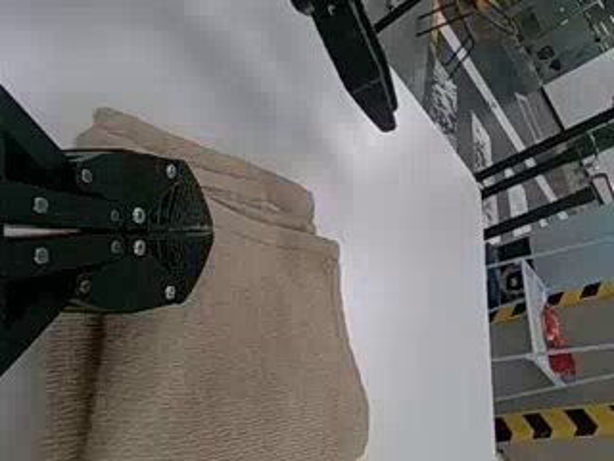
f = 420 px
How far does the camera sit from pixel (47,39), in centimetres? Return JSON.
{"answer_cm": 25.7}

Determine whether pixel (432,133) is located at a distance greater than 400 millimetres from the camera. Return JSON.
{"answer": true}

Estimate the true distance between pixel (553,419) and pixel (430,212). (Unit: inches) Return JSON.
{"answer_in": 69.7}

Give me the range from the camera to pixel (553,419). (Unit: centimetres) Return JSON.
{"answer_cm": 177.3}

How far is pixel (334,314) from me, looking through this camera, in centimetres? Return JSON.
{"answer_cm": 33.3}

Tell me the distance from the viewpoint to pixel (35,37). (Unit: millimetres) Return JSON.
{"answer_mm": 252}

